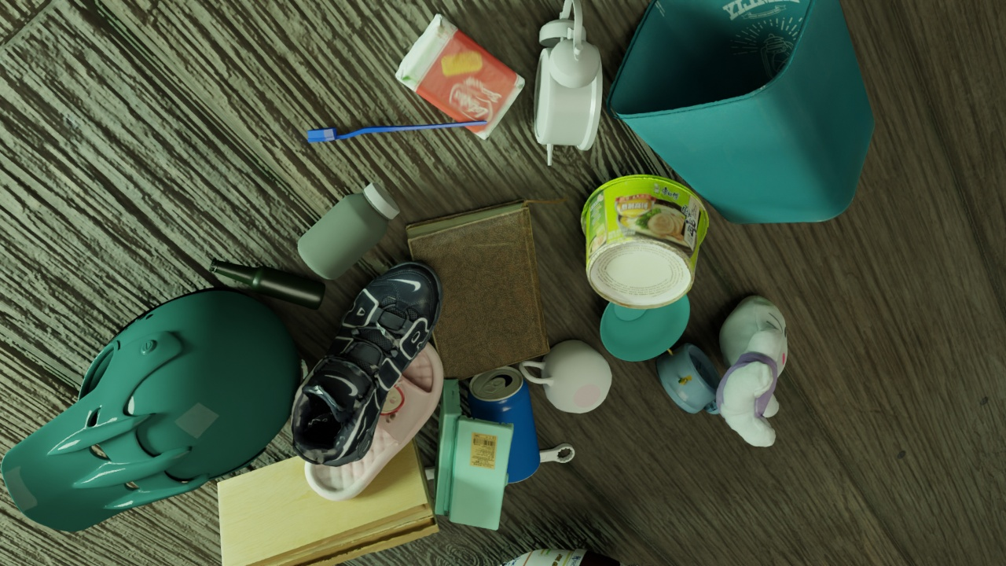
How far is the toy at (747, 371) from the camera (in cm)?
94.2
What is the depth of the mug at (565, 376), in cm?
93.1
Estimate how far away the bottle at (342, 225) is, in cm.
77.9
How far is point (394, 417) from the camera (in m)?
0.832
